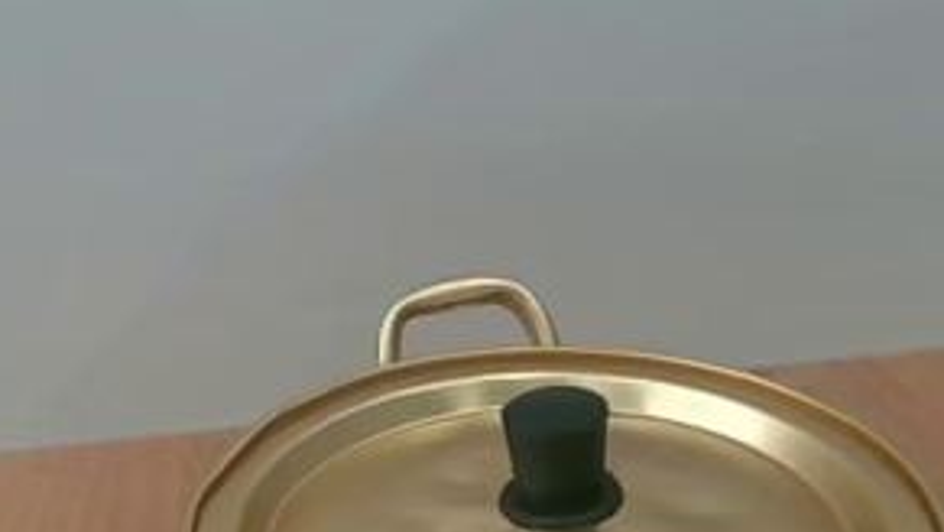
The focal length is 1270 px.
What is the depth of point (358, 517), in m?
0.294
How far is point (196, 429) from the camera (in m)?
0.494
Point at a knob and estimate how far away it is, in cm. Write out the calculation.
Pixel: (562, 491)
Edge pixels: (561, 387), (561, 527)
Size in pixels = 527 - 387 = 140 px
Physical size ≈ 3.0 cm
Depth = focal length × physical size / size in pixels = 1270 × 3.0 / 140 = 27.2 cm
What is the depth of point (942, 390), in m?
0.470
